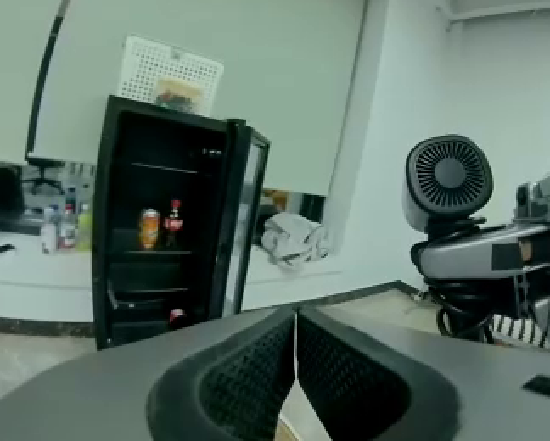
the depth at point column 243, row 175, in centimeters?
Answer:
~76.9 cm
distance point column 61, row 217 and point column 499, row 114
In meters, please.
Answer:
~3.087 m
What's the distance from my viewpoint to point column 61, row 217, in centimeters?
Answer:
~99.1 cm
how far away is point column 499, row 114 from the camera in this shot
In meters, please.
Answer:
~1.613 m
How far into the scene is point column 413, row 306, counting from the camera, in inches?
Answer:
~81.3 in
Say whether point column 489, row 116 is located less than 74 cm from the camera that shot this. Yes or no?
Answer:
no
